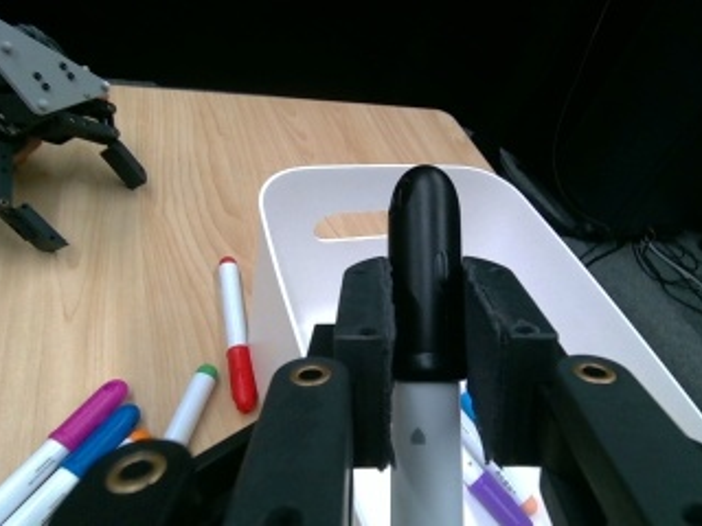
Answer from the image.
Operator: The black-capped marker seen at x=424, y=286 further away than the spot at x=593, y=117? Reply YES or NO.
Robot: NO
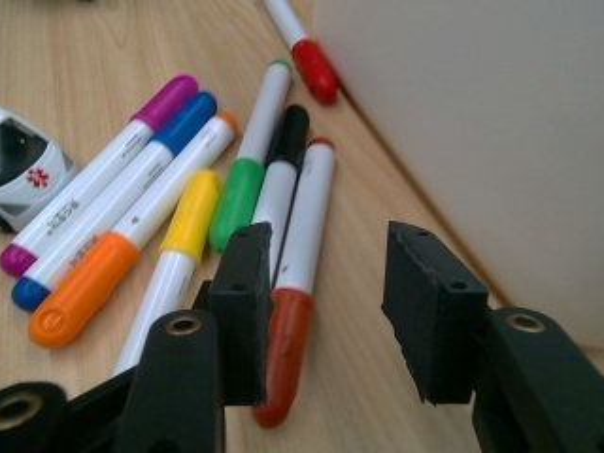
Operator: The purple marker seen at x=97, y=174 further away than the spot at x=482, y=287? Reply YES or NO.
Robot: YES
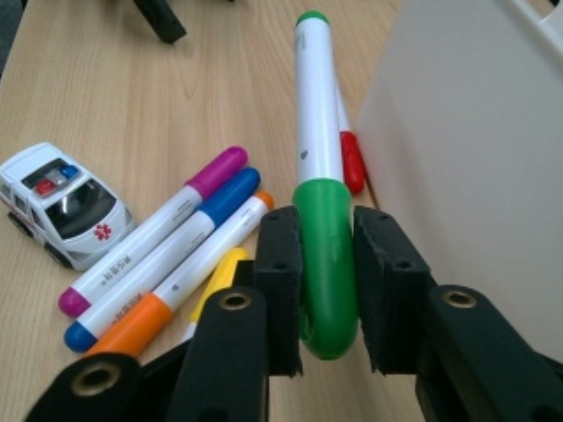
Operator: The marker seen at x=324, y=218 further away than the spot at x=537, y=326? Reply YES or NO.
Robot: NO
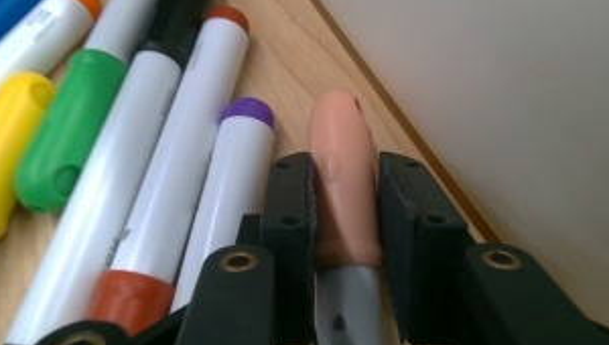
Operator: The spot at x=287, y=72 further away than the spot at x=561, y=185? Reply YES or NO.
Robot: YES
